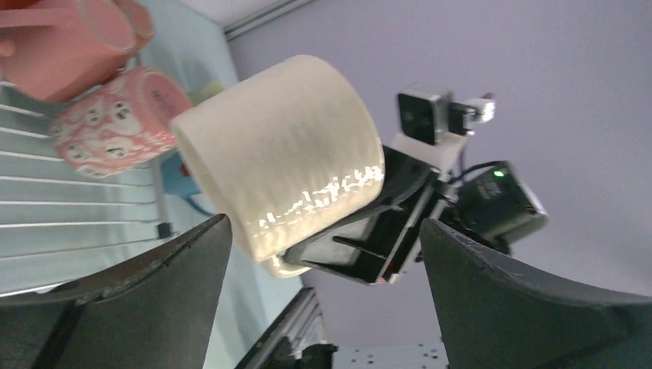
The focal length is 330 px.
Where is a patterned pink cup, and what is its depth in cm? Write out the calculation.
Pixel: (109, 132)
Edge pixels: (66, 160), (182, 89)
Size in pixels = √((182 − 66)² + (160 − 89)²) = 136 px
Real size ≈ 13.9 cm
Depth = focal length × real size ÷ size in pixels = 330 × 13.9 ÷ 136 = 33.7 cm
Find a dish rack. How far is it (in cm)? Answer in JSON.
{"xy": [80, 222], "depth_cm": 38.1}
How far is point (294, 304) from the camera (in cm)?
83.4
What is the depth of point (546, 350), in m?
0.063
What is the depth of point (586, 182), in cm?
72.5
